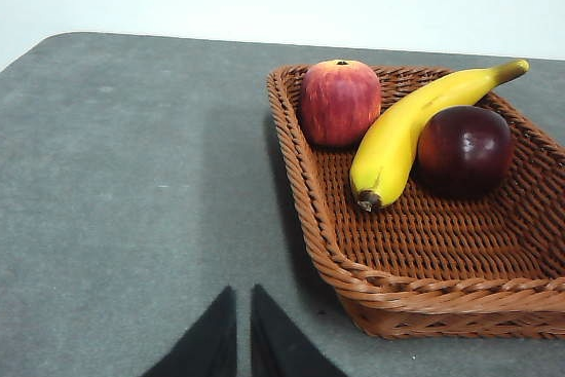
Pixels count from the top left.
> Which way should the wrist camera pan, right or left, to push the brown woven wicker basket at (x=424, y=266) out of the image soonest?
left
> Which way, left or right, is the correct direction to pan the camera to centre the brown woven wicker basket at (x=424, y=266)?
right
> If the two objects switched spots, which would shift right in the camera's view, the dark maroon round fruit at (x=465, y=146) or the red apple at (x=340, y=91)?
the red apple
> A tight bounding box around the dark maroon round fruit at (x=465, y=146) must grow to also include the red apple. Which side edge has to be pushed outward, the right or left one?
left
